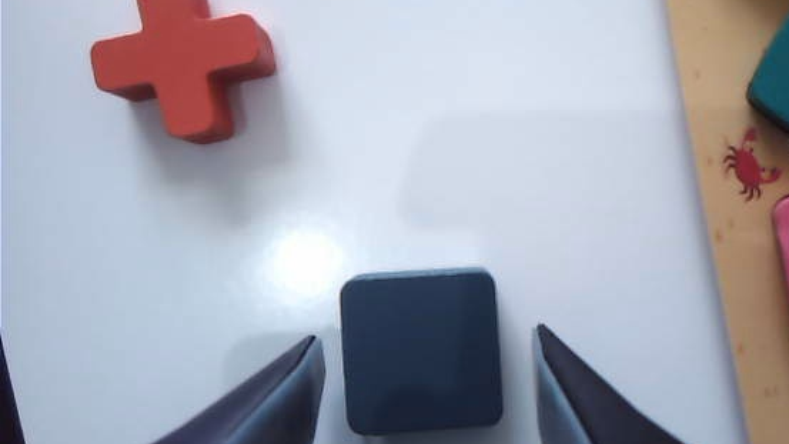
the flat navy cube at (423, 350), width 3.5 centimeters or so.
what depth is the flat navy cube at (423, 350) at Looks like 14.4 centimeters.
